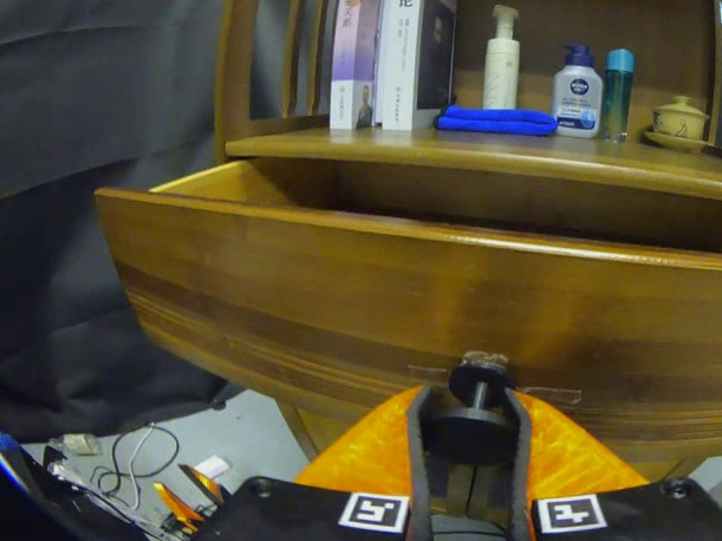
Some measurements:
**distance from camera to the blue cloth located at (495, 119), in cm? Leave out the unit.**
37.1

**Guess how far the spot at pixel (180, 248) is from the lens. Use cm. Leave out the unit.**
18.9

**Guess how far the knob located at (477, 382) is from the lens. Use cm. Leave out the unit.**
13.1

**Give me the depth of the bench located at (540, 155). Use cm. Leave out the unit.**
22.2

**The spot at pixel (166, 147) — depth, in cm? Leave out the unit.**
74.1

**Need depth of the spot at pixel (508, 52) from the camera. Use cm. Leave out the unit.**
37.9

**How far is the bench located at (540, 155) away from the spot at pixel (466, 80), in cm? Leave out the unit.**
36.9

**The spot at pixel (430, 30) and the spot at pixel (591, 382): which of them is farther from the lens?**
spot at pixel (430, 30)

